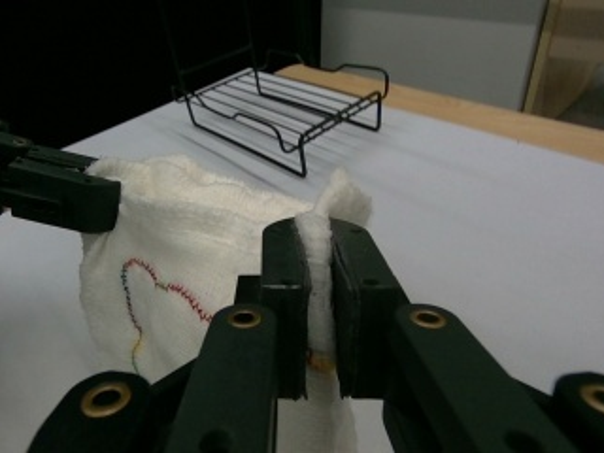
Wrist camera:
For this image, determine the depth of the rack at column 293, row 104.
Around 50 centimeters.

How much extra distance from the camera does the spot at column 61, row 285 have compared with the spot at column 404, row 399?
Roughly 23 centimeters.

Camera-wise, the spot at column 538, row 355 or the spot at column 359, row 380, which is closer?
The spot at column 359, row 380 is nearer the lens.

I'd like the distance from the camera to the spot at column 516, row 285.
Somewhere near 26 centimeters.

